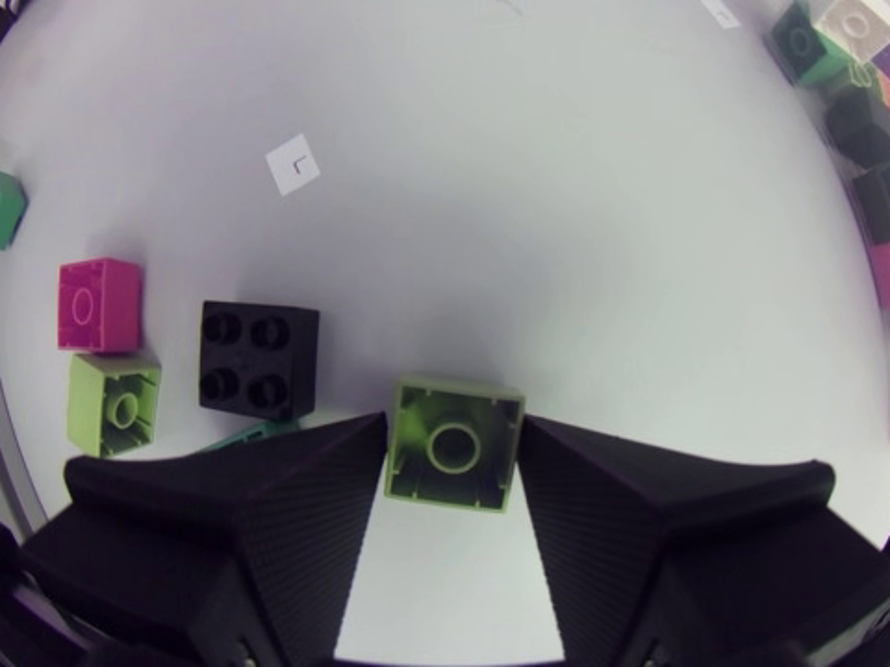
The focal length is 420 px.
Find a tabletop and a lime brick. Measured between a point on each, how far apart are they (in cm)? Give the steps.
Tabletop: at (584, 223), depth: about 12.5 cm
Lime brick: at (457, 440), depth: about 12.0 cm
Difference across the image: about 7.6 cm
Depth difference = 12.5 - 12.0 = 0.5 cm
Total distance = sqrt(difference across the image^2 + depth difference^2) = sqrt(7.6^2 + 0.5^2) = 7.6 cm
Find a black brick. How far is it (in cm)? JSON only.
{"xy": [260, 358], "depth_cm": 10.6}
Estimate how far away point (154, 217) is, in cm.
12.7
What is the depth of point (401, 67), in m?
0.128
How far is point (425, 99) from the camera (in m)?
0.127
